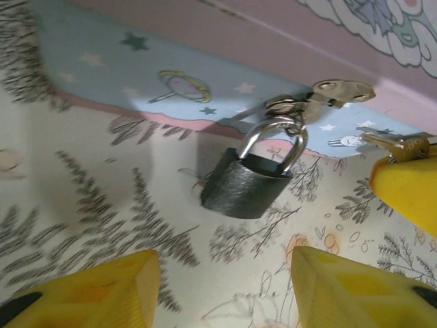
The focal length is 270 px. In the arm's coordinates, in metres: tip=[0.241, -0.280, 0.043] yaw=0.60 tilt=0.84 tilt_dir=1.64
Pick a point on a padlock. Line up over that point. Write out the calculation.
Padlock: pixel (247, 183)
Going straight down, the gripper lands at: (196, 256)
Error right in the image: about 0.010 m
Error up in the image: about 0.028 m
Image right, in the arm's axes = (cos(yaw), sin(yaw)) = (cos(0.60), sin(0.60)) = (0.825, 0.565)
Image up, in the arm's axes = (-sin(yaw), cos(yaw)) = (-0.565, 0.825)
Move = error right * image right + error up * image up = 0.010 * (0.825, 0.565) + 0.028 * (-0.565, 0.825) = (-0.008, 0.029) m
Goal = tip + move = (0.241, -0.280) + (-0.008, 0.029) = (0.233, -0.251) m
Length of the move = sqrt((-0.008)^2 + 0.029^2) = 0.030 m
Already lined up (within 0.02 m)? 0.030 >= 0.02, so no
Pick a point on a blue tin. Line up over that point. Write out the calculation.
Blue tin: pixel (137, 76)
Going straight down, the gripper lands at: (196, 256)
Error right in the image: about -0.034 m
Error up in the image: about 0.060 m
Image right, in the arm's axes = (cos(yaw), sin(yaw)) = (cos(0.60), sin(0.60)) = (0.825, 0.565)
Image up, in the arm's axes = (-sin(yaw), cos(yaw)) = (-0.565, 0.825)
Move = error right * image right + error up * image up = -0.034 * (0.825, 0.565) + 0.060 * (-0.565, 0.825) = (-0.062, 0.030) m
Goal = tip + move = (0.241, -0.280) + (-0.062, 0.030) = (0.179, -0.250) m
Length of the move = sqrt((-0.062)^2 + 0.030^2) = 0.069 m
Already lined up (within 0.02 m)? 0.069 >= 0.02, so no
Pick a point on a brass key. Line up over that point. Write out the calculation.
Brass key: pixel (396, 143)
Going straight down, the gripper lands at: (196, 256)
Error right in the image: about 0.082 m
Error up in the image: about 0.049 m
Image right, in the arm's axes = (cos(yaw), sin(yaw)) = (cos(0.60), sin(0.60)) = (0.825, 0.565)
Image up, in the arm's axes = (-sin(yaw), cos(yaw)) = (-0.565, 0.825)
Move = error right * image right + error up * image up = 0.082 * (0.825, 0.565) + 0.049 * (-0.565, 0.825) = (0.040, 0.087) m
Goal = tip + move = (0.241, -0.280) + (0.040, 0.087) = (0.281, -0.193) m
Length of the move = sqrt(0.040^2 + 0.087^2) = 0.096 m
Already lined up (within 0.02 m)? 0.096 >= 0.02, so no
